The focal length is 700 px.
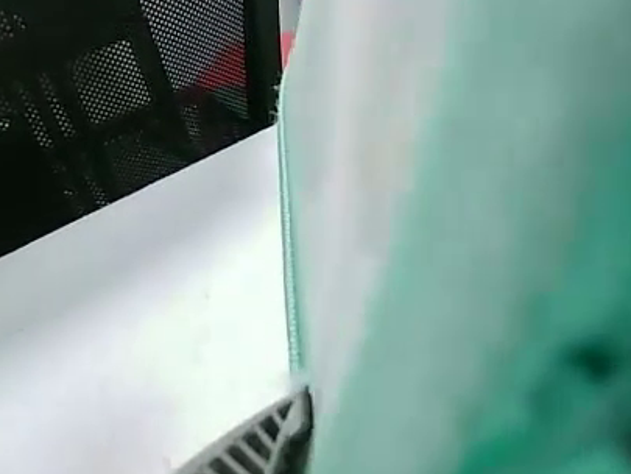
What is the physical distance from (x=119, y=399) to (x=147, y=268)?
9.8 centimetres

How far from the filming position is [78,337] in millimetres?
402

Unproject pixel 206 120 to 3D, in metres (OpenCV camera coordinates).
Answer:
(-0.097, -0.104, 0.648)

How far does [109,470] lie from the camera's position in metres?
0.323

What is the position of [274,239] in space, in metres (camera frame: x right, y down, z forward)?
(-0.024, 0.001, 0.420)

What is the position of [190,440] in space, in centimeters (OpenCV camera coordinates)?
(-5.7, 9.3, 32.2)

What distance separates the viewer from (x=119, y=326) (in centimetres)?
39.9

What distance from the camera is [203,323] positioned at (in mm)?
380

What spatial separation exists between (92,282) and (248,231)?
0.325 feet

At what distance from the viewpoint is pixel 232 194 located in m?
0.468

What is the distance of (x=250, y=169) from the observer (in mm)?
485

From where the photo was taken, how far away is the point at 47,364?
1.287 feet

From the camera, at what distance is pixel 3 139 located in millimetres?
570

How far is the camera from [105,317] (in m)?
0.409
